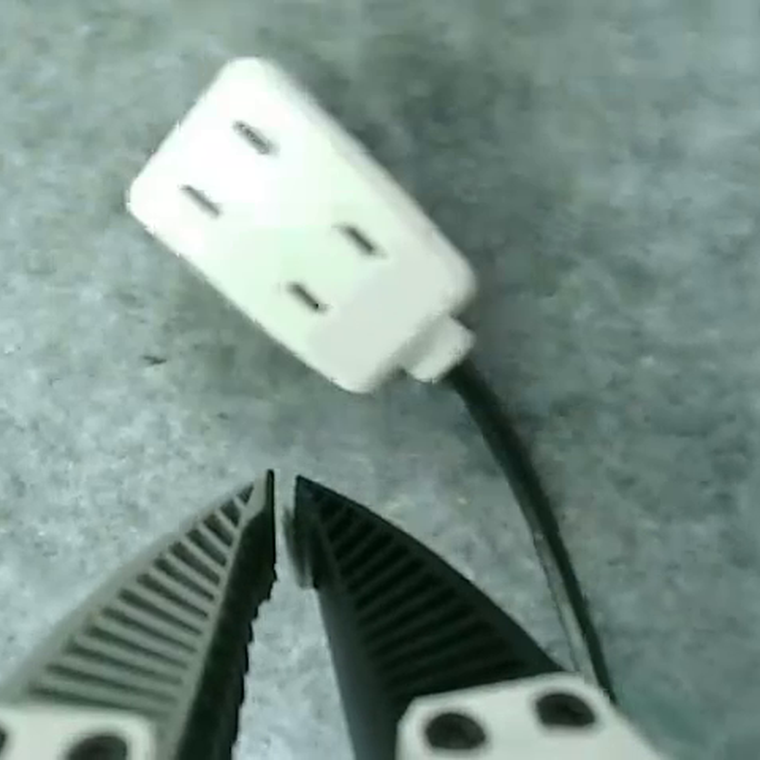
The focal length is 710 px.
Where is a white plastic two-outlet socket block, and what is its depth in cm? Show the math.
Pixel: (258, 190)
Edge pixels: (180, 121), (457, 360)
Size in pixels = √((457 − 180)² + (360 − 121)²) = 366 px
Actual size ≈ 5.8 cm
Distance from the camera = focal length × actual size ÷ size in pixels = 710 × 5.8 ÷ 366 = 11.3 cm
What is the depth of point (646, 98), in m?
0.118
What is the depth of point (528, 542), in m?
0.137
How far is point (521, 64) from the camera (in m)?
0.119
